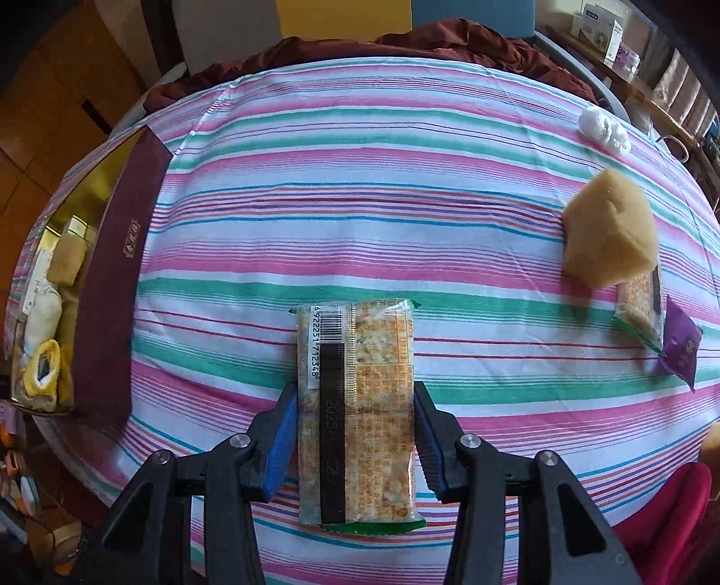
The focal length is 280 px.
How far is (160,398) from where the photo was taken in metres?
0.137

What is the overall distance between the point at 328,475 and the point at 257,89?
0.383 meters

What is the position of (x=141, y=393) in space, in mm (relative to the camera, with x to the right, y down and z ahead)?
(-143, 53, 140)

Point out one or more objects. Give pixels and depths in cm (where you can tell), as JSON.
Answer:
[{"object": "striped tablecloth", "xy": [360, 234], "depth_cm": 15.7}, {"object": "white plastic wad", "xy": [603, 126]}, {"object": "cracker packet", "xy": [358, 414], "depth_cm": 10.6}]

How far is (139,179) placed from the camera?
0.550ft

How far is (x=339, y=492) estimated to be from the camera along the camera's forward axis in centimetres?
9.7

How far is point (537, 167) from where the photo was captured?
0.163 m

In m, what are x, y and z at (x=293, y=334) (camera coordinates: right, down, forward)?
(-0.031, 0.011, 0.142)

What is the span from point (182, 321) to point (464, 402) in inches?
6.61

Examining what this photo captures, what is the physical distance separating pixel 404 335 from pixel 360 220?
0.082m

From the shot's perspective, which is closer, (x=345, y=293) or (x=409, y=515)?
(x=409, y=515)

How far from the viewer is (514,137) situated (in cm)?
17.5

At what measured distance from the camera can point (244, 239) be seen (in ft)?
0.543

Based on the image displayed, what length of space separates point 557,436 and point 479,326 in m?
0.078

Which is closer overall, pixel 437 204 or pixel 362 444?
pixel 362 444

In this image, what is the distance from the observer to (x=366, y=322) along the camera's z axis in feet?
0.374

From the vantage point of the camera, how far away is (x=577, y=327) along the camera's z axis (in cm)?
12.5

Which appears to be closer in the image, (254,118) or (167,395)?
(167,395)
